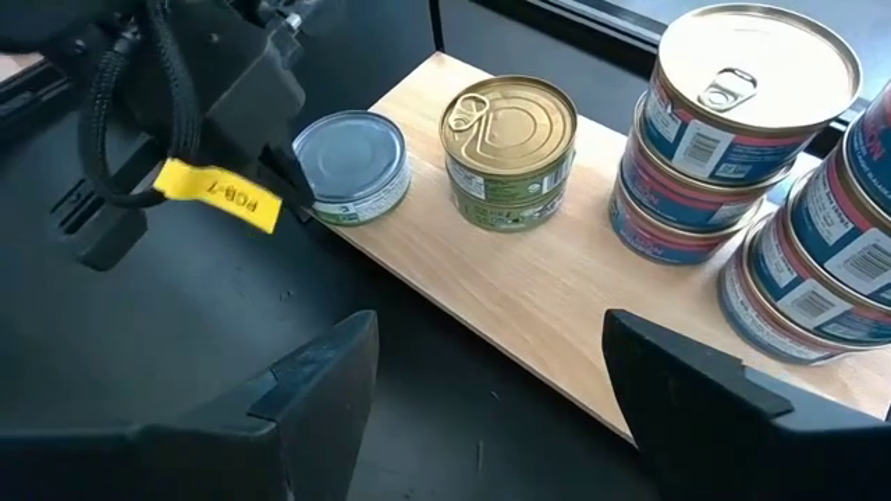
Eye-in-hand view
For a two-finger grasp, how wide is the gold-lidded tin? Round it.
0.08 meters
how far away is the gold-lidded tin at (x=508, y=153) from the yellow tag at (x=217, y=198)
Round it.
0.16 meters
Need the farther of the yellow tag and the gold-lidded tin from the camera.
The gold-lidded tin
